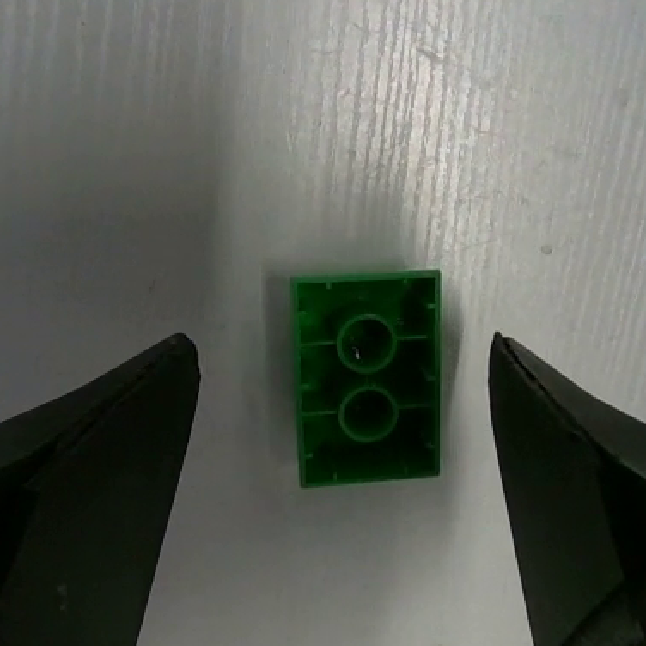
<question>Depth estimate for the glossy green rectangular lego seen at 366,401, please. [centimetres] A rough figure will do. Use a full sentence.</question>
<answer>The distance between the lens and the glossy green rectangular lego seen at 366,401 is 15 centimetres.</answer>
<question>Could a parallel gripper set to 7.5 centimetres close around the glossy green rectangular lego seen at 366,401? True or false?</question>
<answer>True.</answer>
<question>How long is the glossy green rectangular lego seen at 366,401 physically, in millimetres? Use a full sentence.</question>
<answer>The object referred to as the glossy green rectangular lego seen at 366,401 is roughly 46 millimetres long.</answer>
